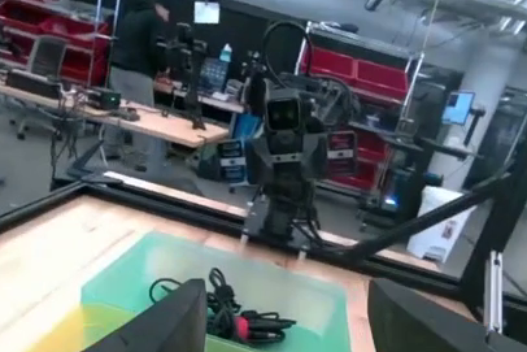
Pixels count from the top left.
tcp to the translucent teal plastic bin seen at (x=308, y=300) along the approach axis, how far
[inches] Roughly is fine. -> 15 in
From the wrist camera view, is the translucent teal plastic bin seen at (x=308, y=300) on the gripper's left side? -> no
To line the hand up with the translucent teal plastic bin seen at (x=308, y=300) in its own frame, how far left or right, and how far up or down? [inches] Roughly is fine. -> right 2 in, down 8 in
